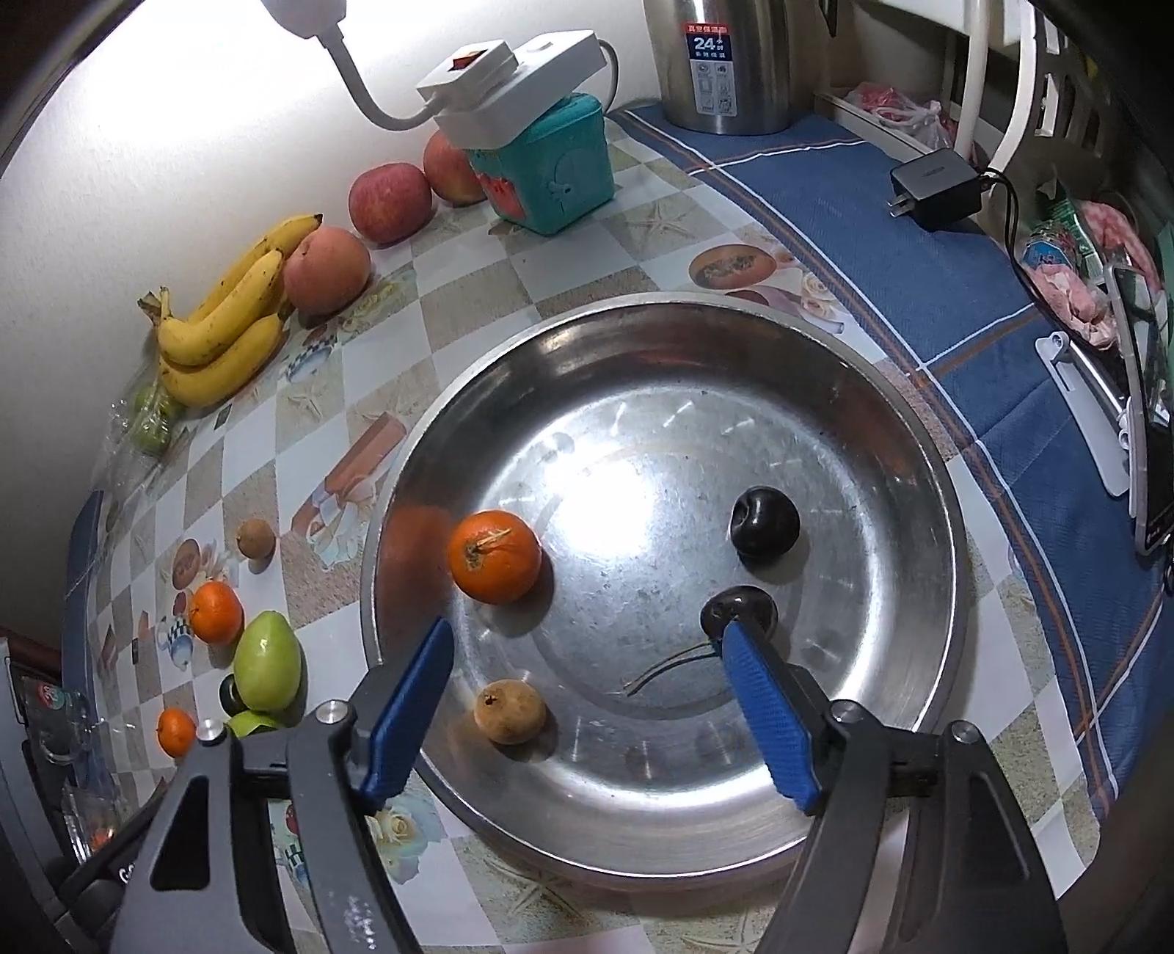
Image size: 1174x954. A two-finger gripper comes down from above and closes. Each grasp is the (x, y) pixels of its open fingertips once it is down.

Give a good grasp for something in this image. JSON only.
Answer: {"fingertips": [[253, 578], [274, 506]]}

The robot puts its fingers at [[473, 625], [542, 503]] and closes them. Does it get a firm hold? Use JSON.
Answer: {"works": true}

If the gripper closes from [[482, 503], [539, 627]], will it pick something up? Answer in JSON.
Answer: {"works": true}

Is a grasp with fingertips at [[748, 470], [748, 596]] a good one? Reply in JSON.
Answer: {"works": false, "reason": "blocked"}

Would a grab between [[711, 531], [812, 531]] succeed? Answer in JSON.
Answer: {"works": true}

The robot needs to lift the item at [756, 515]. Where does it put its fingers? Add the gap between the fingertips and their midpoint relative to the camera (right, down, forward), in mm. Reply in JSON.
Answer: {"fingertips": [[707, 500], [814, 561]], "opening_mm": 50, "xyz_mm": [69, 10, 166]}

